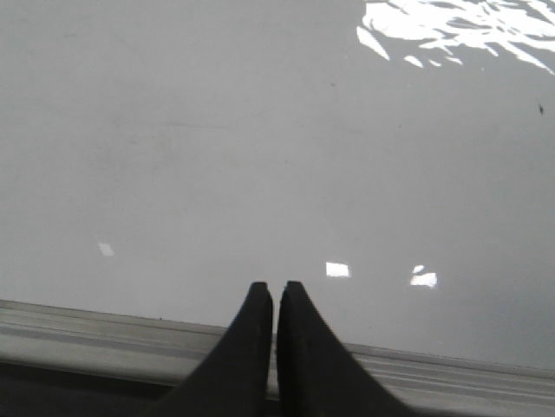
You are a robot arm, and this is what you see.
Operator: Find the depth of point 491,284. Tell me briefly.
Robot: Around 15.6 cm.
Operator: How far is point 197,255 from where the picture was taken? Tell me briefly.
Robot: About 16.5 cm from the camera.
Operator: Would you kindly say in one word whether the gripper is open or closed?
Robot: Closed
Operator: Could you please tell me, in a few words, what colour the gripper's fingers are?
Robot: Black or very dark
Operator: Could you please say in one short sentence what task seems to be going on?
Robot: No clear task is visible; the gripper is just near a mostly bare, pale surface.
